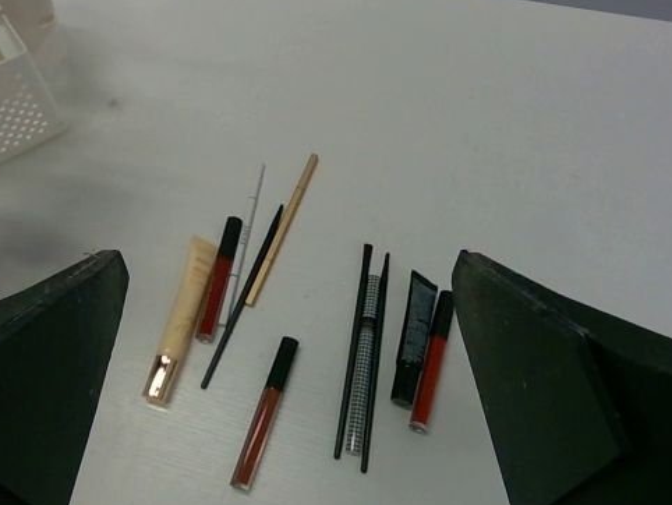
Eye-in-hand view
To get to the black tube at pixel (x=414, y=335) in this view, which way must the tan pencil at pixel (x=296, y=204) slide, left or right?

right

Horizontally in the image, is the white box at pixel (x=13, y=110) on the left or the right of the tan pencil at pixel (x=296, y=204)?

left

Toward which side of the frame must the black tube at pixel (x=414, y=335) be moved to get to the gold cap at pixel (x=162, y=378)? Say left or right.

left

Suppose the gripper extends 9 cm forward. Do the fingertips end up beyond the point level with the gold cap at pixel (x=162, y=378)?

yes

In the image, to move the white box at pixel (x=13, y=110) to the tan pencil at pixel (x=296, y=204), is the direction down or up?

down

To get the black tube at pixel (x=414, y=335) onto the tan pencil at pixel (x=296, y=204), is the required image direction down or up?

up

